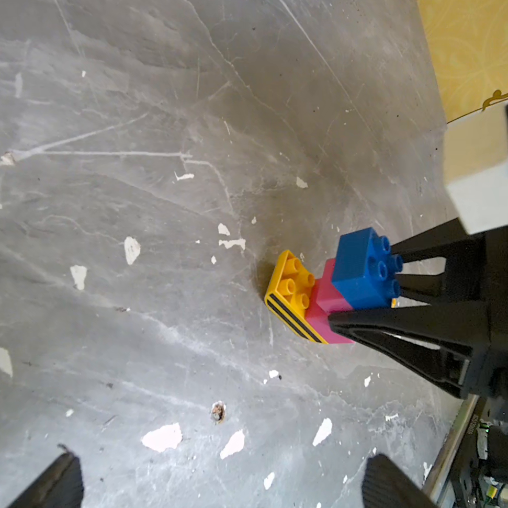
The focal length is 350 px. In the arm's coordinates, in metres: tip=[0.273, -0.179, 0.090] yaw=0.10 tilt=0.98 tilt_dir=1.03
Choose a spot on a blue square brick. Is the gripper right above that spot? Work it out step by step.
Blue square brick: pixel (362, 268)
Spot straight below the gripper: (97, 436)
Error right in the image ≈ 0.110 m
Error up in the image ≈ 0.075 m
Image right, in the arm's axes = (cos(yaw), sin(yaw)) = (cos(0.10), sin(0.10)) = (0.995, 0.100)
Image up, in the arm's axes = (-sin(yaw), cos(yaw)) = (-0.100, 0.995)
Move = error right × image right + error up × image up = 0.110 × (0.995, 0.100) + 0.075 × (-0.100, 0.995) = (0.102, 0.086) m
Target = tip + move = (0.273, -0.179) + (0.102, 0.086) = (0.375, -0.093) m
Length of the move = √(0.102² + 0.086²) = 0.133 m
Lined up (within 0.02 m)? 0.133 ≥ 0.02, so no
